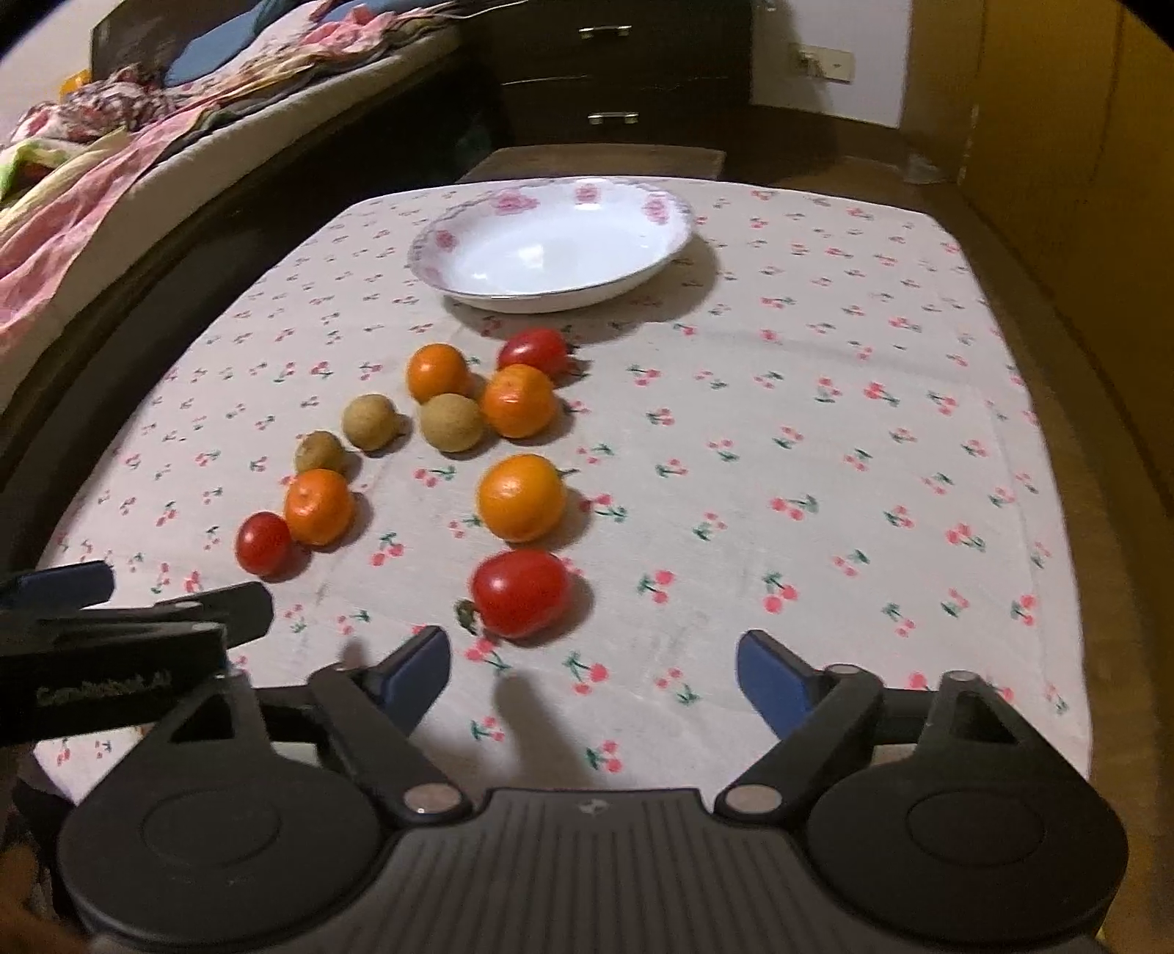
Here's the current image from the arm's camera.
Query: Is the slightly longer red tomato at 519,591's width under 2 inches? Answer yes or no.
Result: yes
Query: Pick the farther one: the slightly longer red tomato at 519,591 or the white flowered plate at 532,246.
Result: the white flowered plate
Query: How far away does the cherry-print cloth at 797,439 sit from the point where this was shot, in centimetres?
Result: 24.2 centimetres
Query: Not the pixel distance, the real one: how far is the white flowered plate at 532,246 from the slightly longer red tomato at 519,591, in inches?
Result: 11.0 inches
